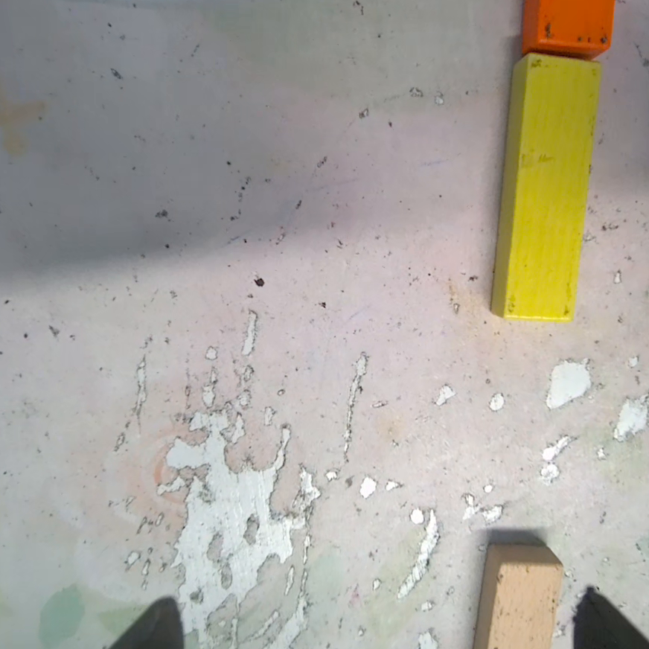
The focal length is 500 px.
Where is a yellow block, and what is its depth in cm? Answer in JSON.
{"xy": [554, 82], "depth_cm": 17.8}
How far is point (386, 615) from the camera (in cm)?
21.9
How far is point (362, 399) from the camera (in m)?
0.202
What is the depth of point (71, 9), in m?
0.167
